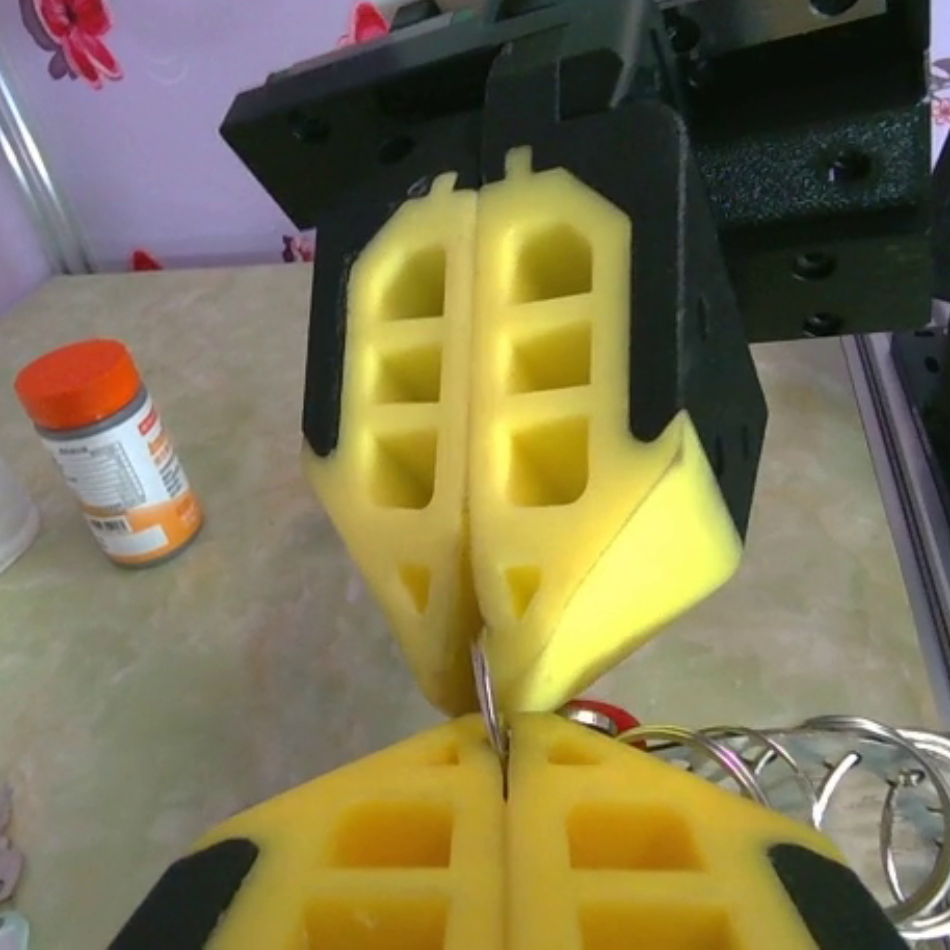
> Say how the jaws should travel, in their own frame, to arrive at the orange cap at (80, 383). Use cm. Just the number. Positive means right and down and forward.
[-19.6, 8.1, 26.4]
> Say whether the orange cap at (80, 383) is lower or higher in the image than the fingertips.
higher
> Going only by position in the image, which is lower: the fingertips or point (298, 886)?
point (298, 886)
